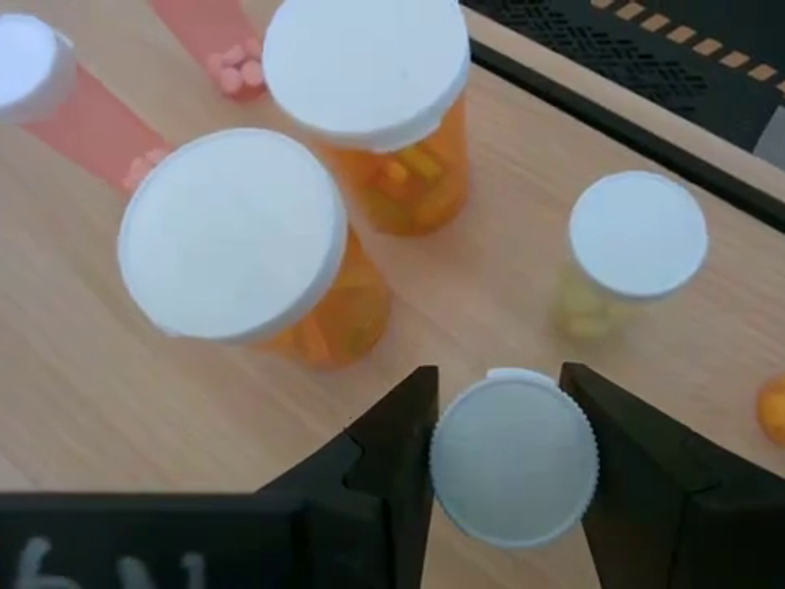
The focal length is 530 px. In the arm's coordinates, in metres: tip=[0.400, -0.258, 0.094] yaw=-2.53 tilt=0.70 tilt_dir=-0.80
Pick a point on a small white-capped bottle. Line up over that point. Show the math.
Small white-capped bottle: pixel (511, 458)
Spot straight below the gripper: (501, 387)
Error right in the image ≈ 0.002 m
Error up in the image ≈ -0.015 m
Image right, in the arm's axes = (cos(yaw), sin(yaw)) = (cos(-2.53), sin(-2.53)) = (-0.819, -0.574)
Image up, in the arm's axes = (-sin(yaw), cos(yaw)) = (0.574, -0.819)
Move = error right × image right + error up × image up = 0.002 × (-0.819, -0.574) + (-0.015) × (0.574, -0.819) = (-0.010, 0.011) m
Goal = tip + move = (0.400, -0.258) + (-0.010, 0.011) = (0.390, -0.247) m
Length of the move = √((-0.010)² + 0.011²) = 0.015 m
Lined up already (within 0.02 m)? 0.015 < 0.02, so yes
